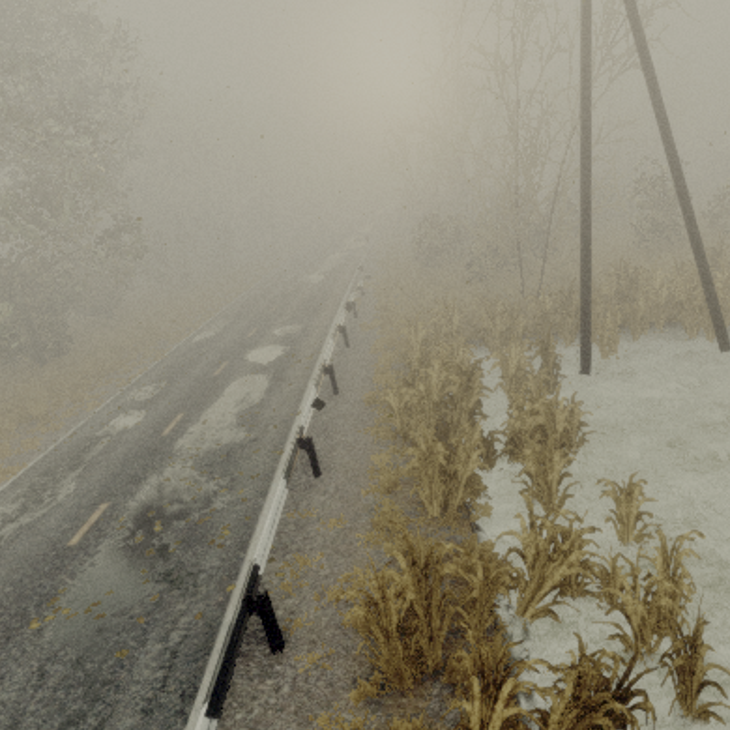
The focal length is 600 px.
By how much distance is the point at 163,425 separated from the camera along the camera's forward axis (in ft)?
55.6

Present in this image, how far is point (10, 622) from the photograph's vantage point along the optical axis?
30.7 feet

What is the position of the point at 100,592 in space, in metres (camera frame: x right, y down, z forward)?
(-4.21, 3.69, 9.67)

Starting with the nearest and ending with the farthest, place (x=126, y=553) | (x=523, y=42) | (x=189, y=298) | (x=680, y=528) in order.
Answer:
(x=680, y=528) → (x=126, y=553) → (x=523, y=42) → (x=189, y=298)

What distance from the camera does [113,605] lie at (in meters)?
9.27

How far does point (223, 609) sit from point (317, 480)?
4113 millimetres

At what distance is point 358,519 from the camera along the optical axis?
1069cm

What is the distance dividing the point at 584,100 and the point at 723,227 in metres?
20.1

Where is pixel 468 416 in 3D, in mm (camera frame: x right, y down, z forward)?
(2359, 1191, 13181)

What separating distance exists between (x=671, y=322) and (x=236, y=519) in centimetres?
1478

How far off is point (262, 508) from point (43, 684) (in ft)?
14.8

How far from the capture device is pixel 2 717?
7.44 metres

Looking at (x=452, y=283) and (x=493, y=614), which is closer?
(x=493, y=614)

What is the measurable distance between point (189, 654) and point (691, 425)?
422 inches

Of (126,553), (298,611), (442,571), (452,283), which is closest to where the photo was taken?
(442,571)

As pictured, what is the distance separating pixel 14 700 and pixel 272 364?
14.2 m

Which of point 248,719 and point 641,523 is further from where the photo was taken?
point 641,523

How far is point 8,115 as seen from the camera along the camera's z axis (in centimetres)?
1962

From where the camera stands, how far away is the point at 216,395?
18740mm

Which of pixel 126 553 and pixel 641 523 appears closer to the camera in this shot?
pixel 641 523

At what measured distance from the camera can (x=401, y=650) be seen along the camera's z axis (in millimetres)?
6514

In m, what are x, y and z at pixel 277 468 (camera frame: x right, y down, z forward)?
(-1.85, 2.31, 13.07)

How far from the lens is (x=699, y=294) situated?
16401mm
